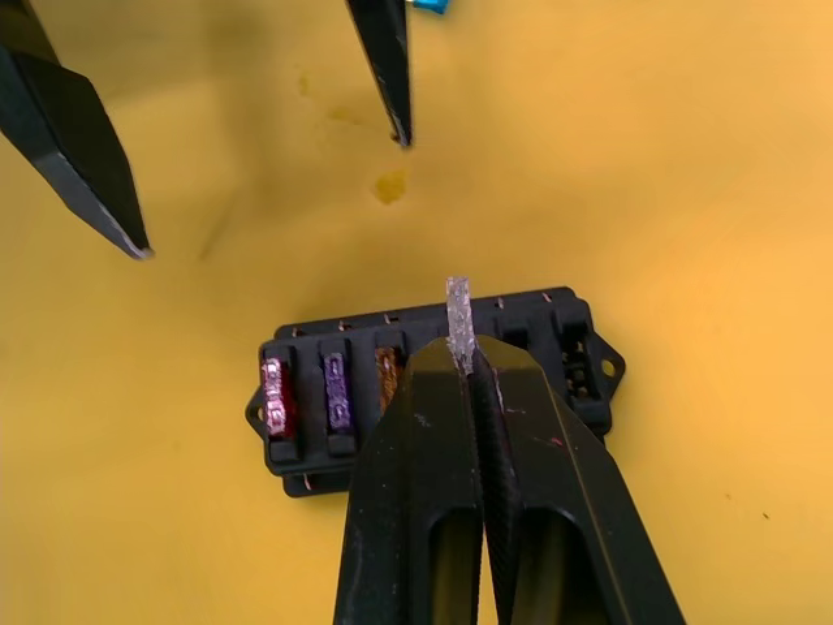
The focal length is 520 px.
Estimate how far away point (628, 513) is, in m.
0.060
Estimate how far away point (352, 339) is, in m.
0.135
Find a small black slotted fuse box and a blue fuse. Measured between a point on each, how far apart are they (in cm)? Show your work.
Small black slotted fuse box: at (331, 371), depth ≈ 13.0 cm
Blue fuse: at (340, 416), depth ≈ 12.5 cm
Offset in the image plane ≈ 1.1 cm
Depth offset = 13.0 - 12.5 = 0.5 cm
Total distance = sqrt(offset in the image plane^2 + depth offset^2) = sqrt(1.1^2 + 0.5^2) = 1.2 cm
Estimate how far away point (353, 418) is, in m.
0.128
